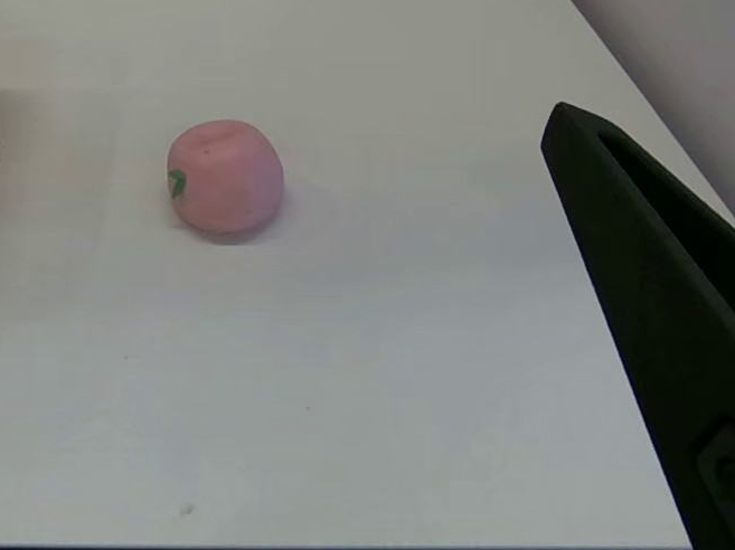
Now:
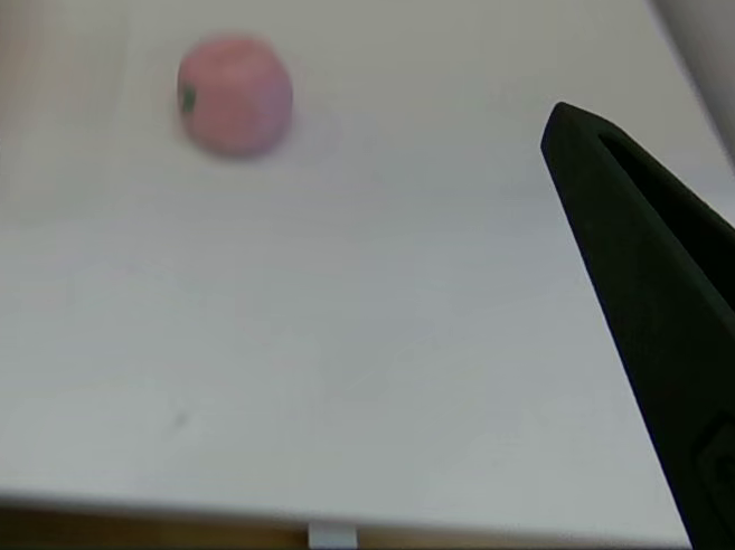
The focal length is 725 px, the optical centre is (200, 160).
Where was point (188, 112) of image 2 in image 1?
[178, 196]
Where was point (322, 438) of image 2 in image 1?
[339, 520]
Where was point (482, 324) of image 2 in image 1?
[497, 389]
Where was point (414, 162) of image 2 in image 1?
[409, 233]
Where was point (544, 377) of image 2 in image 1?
[569, 440]
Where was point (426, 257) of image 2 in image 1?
[431, 325]
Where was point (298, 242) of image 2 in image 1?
[298, 317]
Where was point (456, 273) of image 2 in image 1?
[464, 339]
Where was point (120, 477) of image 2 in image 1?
out of view
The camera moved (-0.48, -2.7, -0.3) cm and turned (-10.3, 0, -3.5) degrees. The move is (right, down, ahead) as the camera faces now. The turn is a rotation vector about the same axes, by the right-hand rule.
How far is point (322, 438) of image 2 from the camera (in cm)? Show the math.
Match in image 1: (339, 520)
Lens distortion: small
Corrected for the turn = (339, 520) rotated by (10.3, 0, 3.5) degrees = (313, 376)
Parallax in y = 376 - 438 = -62 px
Pixels from centre = 376 - 160 = 216 px
Depth = (focal length * move down - pixels from centre * move ahead) / parallax = (725 * (-2.7) - 216 * (-0.3)) / (-62) = (-1957.5 - (-64.8)) / (-62) = -1892.7 / (-62) = 30.5 cm
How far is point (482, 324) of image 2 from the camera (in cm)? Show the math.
Match in image 1: (497, 389)
Lens distortion: small
Corrected for the turn = (497, 389) rotated by (10.3, 0, 3.5) degrees = (475, 269)
Parallax in y = 269 - 324 = -55 px
Pixels from centre = 269 - 160 = 109 px
Depth = (focal length * move down - pixels from centre * move ahead) / parallax = (725 * (-2.7) - 109 * (-0.3)) / (-55) = (-1957.5 - (-32.7)) / (-55) = -1924.8 / (-55) = 35.0 cm
